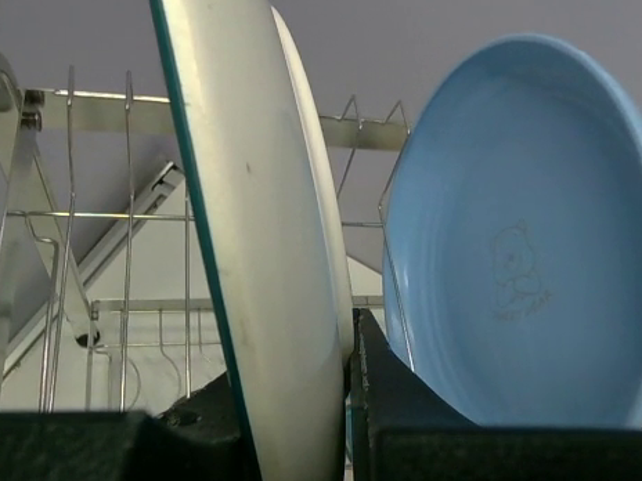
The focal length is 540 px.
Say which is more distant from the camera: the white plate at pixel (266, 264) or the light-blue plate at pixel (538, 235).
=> The light-blue plate
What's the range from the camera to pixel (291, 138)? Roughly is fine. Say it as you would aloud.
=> Nine centimetres
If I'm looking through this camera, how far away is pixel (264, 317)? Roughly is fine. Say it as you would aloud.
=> Seven centimetres
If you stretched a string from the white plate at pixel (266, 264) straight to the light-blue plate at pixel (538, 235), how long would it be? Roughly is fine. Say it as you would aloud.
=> Eighteen centimetres
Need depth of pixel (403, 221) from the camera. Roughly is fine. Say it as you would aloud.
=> Thirty-two centimetres
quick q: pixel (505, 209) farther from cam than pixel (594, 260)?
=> Yep
